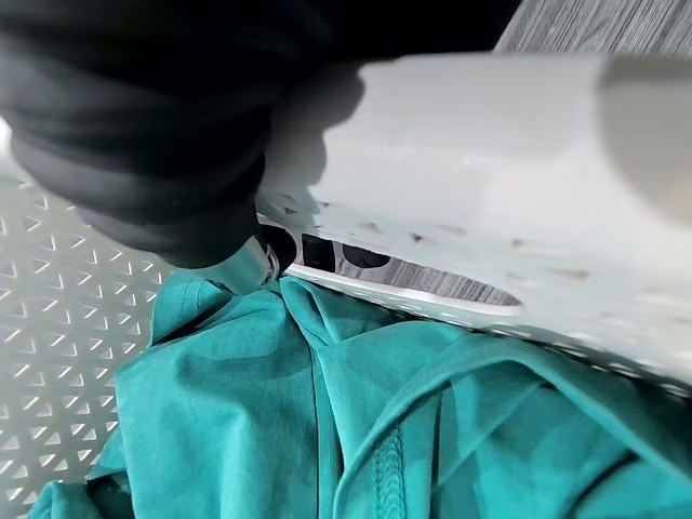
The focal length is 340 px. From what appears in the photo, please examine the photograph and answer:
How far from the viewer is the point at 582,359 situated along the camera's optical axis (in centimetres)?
11.3

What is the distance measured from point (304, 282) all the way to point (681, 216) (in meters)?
0.120

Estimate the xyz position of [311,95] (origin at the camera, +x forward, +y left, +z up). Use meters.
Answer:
(0.061, 0.003, 0.032)

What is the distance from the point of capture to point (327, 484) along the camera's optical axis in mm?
120

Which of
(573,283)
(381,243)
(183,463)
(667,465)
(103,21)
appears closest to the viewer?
(103,21)

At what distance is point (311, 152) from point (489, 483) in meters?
0.119

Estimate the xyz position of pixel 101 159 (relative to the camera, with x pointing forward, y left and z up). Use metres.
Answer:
(0.052, 0.035, 0.018)

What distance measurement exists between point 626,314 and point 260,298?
135 mm

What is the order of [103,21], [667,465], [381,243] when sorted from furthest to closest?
[667,465] > [381,243] > [103,21]

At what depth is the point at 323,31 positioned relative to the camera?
0.056 m

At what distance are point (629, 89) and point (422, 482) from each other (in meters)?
0.109

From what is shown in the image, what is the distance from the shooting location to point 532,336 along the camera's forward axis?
109 millimetres

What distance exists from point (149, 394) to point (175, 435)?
0.021m

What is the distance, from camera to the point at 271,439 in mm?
132

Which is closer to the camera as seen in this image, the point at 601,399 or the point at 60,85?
the point at 60,85

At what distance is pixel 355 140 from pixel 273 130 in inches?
0.63

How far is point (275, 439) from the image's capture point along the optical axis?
0.132 meters

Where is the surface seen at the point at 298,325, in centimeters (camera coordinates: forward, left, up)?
(15.9, 1.4, -2.3)

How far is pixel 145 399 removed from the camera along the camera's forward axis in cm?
14.4

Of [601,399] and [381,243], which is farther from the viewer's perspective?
[601,399]

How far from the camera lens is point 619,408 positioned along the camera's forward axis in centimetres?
11.6

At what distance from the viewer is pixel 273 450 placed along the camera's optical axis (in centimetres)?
12.9
